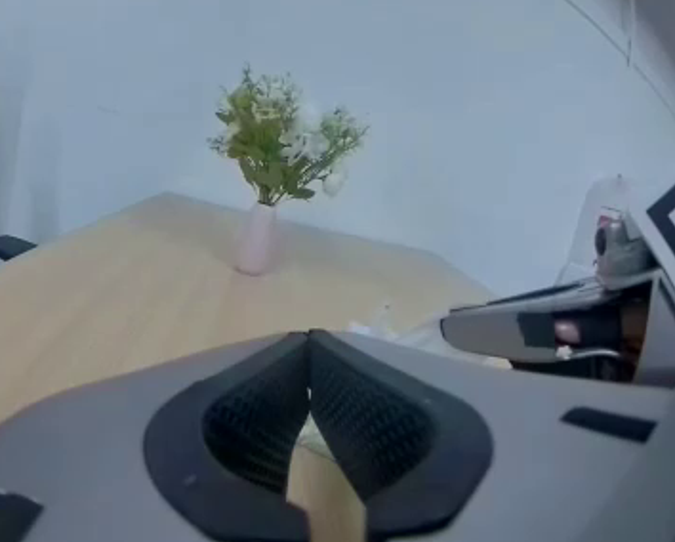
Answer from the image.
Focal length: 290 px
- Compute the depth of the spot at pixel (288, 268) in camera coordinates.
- About 0.571m
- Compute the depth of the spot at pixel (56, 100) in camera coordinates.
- About 0.597m
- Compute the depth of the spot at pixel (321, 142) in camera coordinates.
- About 0.390m
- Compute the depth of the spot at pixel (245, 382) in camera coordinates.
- About 0.081m
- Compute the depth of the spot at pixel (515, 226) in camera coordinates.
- About 1.164m
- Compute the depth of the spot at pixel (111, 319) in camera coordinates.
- About 0.262m
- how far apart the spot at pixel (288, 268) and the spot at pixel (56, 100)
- About 1.025m
